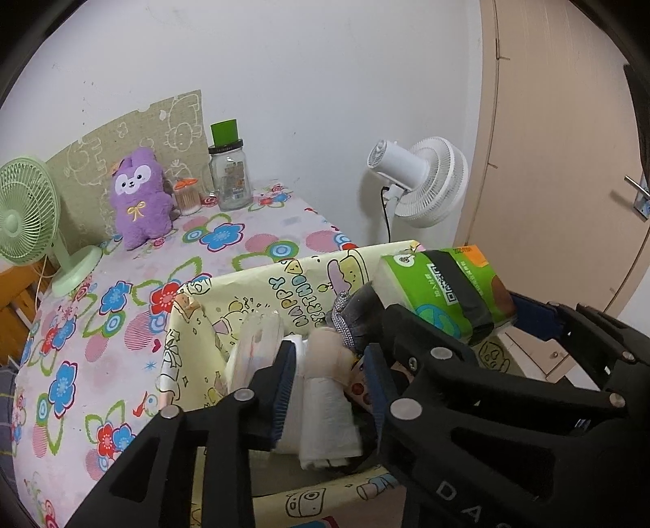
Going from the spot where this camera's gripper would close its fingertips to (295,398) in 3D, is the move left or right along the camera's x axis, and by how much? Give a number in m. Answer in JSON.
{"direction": "left", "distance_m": 0.020}

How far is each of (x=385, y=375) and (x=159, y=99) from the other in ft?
2.157

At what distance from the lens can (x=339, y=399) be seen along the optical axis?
0.452ft

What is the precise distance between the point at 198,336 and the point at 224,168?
388mm

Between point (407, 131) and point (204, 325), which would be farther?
point (407, 131)

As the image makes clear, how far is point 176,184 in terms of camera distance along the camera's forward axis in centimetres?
43.6

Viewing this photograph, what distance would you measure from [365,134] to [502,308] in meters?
0.728

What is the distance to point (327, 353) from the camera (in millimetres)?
164

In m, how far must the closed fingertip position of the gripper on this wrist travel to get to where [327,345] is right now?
0.039

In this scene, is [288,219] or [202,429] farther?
[288,219]

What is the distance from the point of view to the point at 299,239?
0.388 meters

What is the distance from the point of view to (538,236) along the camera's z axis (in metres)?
0.726

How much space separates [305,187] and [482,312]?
0.671 metres

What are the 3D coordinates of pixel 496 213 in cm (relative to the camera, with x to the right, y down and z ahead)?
(74.7, -31.3, 89.2)

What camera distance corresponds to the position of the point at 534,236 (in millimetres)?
746

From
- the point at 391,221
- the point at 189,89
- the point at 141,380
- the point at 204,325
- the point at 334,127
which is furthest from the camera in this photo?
the point at 391,221

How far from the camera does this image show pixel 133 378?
0.204 meters

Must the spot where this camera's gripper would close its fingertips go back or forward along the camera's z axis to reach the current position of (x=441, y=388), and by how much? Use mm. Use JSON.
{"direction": "back", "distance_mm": 69}

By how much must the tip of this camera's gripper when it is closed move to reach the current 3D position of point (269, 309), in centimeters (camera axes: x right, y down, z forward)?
(-4.5, -1.5, 6.0)

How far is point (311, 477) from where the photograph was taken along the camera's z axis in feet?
0.465

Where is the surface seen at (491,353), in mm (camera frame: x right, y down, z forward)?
(100, 43, 125)

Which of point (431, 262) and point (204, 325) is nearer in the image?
point (431, 262)

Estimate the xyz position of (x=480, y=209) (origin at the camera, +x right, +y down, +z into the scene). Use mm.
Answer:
(709, -342, 967)

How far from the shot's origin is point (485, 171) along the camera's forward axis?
860 mm

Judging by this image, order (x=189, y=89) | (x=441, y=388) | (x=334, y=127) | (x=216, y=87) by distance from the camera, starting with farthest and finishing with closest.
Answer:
(x=334, y=127), (x=216, y=87), (x=189, y=89), (x=441, y=388)

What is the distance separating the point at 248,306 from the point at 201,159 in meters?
0.511

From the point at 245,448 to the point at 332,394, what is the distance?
0.287 ft
